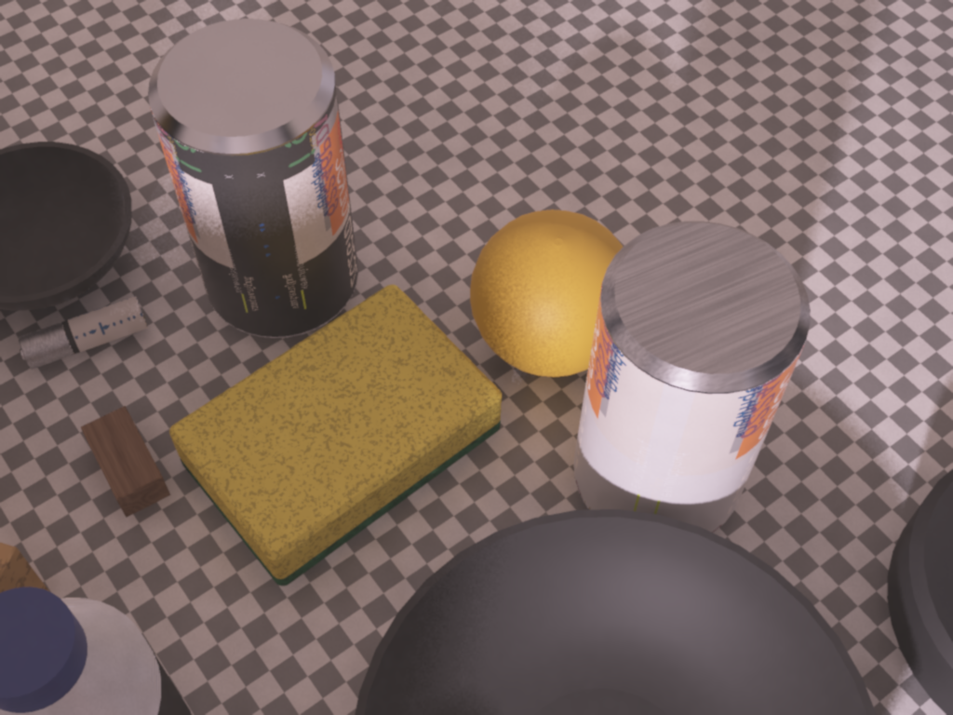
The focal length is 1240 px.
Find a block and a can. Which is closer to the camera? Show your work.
Block: at (126, 461), depth ≈ 47.2 cm
Can: at (687, 370), depth ≈ 37.2 cm
Compare the depths: 37.2 < 47.2
Closer to the camera: can
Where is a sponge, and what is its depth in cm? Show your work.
Position in the image: (337, 431)
Edge pixels: (219, 512), (452, 342)
Size in the image = √((452 - 219)² + (512 - 342)²) = 288 px
Actual size ≈ 11.0 cm
Depth = focal length · actual size / size in the image = 1240 · 11.0 / 288 = 47.4 cm
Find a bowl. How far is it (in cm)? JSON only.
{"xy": [58, 222], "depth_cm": 55.0}
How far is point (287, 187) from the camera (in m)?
0.443
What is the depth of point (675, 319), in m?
0.381
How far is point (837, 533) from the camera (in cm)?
47.6
